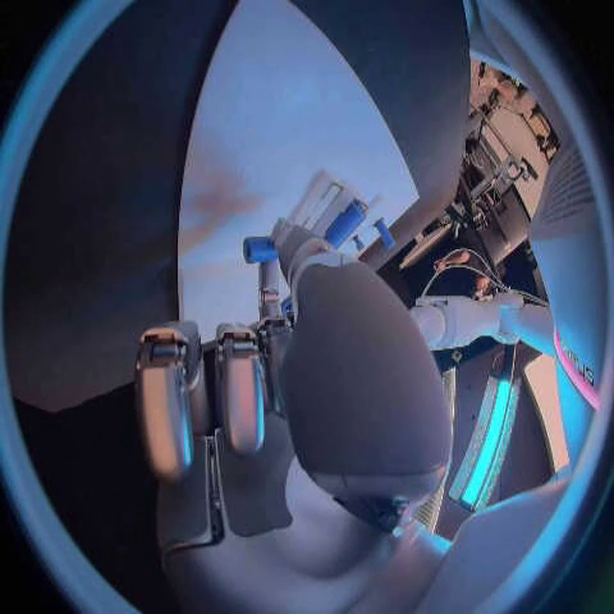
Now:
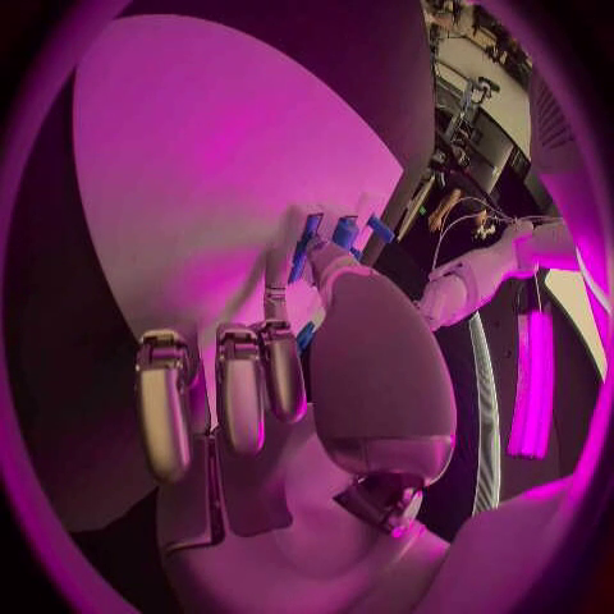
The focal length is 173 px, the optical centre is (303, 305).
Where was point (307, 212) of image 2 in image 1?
[332, 180]
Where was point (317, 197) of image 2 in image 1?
[342, 176]
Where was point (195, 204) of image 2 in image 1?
[266, 131]
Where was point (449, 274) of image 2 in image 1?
[434, 306]
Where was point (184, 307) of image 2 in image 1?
[225, 201]
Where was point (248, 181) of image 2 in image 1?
[302, 137]
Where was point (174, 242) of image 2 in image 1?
[242, 147]
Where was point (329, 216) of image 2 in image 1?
[347, 193]
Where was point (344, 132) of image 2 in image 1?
[376, 138]
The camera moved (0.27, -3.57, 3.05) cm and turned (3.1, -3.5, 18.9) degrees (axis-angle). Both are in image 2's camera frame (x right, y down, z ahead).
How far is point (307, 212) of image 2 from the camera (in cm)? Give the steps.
Match in image 1: (332, 180)
Lens distortion: too large to triangulate
Depth by eye ~ 11.1 cm
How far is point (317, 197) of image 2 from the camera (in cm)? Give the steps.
Match in image 1: (342, 176)
Lens distortion: too large to triangulate
Depth by eye ~ 12.6 cm
